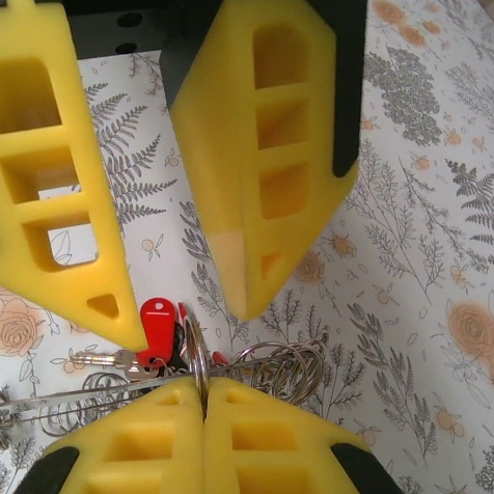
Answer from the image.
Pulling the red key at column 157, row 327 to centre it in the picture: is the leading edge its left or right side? Right.
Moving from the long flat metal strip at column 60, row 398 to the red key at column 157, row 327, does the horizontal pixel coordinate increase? Yes.
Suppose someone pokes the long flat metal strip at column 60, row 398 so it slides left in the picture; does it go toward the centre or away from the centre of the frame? Away from the centre.
